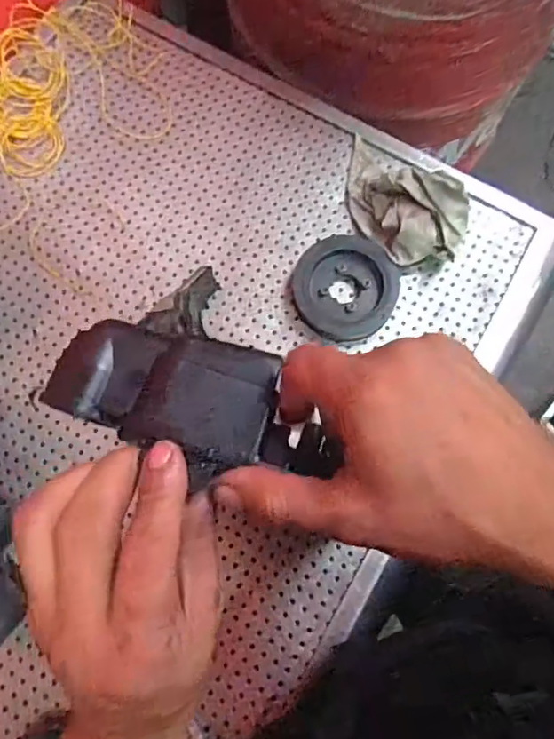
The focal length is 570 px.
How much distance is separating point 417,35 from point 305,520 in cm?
74.1

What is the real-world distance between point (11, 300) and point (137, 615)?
25.89 inches

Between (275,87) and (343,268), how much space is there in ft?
0.988

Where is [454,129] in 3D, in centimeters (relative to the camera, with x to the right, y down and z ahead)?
(29.9, -40.5, 95.7)

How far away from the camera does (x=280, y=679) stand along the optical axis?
65.0 cm

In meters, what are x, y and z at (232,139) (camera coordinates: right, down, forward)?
(-0.065, -0.335, 0.828)

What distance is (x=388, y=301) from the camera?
75.7 centimetres

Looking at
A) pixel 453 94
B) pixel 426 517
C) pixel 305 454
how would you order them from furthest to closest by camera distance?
pixel 453 94, pixel 305 454, pixel 426 517

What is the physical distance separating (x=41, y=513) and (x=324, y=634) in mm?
520

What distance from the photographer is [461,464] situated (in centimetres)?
20.7

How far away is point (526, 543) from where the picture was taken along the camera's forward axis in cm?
20.2

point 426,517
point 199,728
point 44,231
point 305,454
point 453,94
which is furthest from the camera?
point 453,94

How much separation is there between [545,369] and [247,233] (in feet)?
2.915

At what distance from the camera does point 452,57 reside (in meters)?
0.784

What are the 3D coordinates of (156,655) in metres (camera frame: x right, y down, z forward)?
(-0.046, 0.108, 0.215)

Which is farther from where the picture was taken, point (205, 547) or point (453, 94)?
point (453, 94)

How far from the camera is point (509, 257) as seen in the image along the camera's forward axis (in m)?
0.779

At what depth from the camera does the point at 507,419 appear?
0.730 ft

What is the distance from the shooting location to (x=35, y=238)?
77.6cm

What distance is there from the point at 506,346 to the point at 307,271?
286mm

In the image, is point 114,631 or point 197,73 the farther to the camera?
point 197,73

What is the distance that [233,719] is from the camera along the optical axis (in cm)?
64.2

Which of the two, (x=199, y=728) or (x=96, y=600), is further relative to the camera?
(x=199, y=728)
